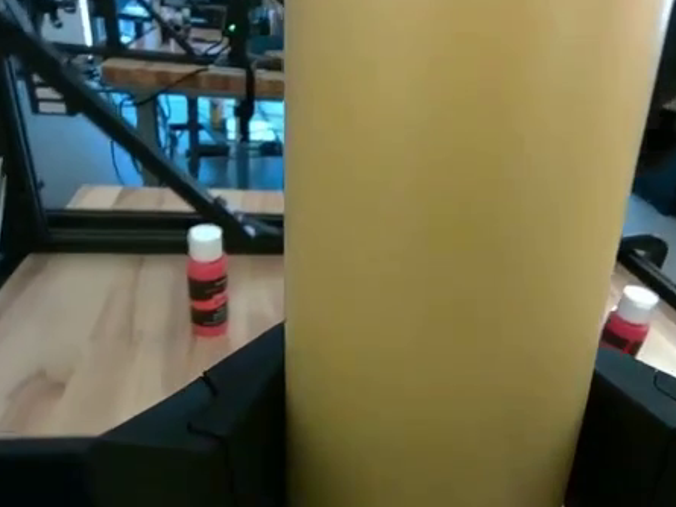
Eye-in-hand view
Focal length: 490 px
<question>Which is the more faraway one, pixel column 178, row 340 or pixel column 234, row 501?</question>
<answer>The more distant is pixel column 178, row 340.</answer>
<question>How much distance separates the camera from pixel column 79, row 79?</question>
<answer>It's roughly 48.4 centimeters from the lens.</answer>
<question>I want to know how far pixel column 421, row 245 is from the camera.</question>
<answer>The depth is 5.7 centimeters.</answer>
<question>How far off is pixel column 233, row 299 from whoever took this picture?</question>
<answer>50.9 centimeters from the camera.</answer>
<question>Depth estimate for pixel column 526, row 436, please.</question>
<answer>Maybe 6.5 centimeters.</answer>
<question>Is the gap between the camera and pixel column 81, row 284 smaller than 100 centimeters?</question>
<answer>yes</answer>
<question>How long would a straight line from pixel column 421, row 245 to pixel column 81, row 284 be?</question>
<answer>Just about 52.5 centimeters.</answer>
